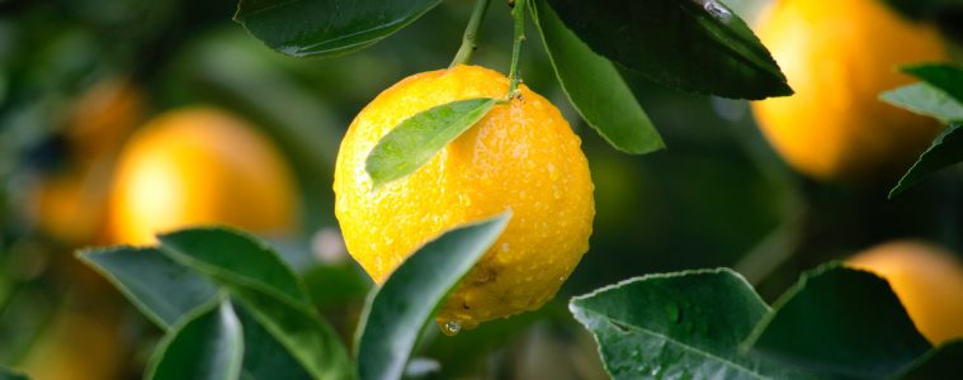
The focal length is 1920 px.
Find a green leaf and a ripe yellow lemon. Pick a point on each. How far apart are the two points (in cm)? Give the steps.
Green leaf: at (235, 260), depth ~ 53.4 cm
Ripe yellow lemon: at (471, 193), depth ~ 47.7 cm
Difference in the image plane ~ 6.9 cm
Depth difference = 53.4 - 47.7 = 5.7 cm
Straight-line distance = sqrt(difference in the image plane**2 + depth difference**2) = sqrt(6.9**2 + 5.7**2) = 8.9 cm
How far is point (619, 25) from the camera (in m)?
0.486
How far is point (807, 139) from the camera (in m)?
0.737
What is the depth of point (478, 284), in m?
0.487
